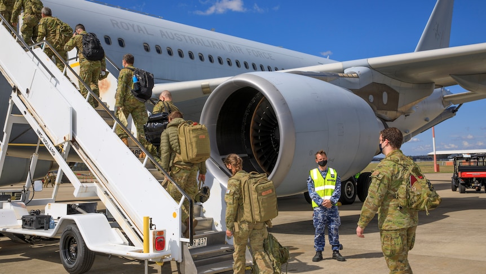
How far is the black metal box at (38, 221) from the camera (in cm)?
567.2
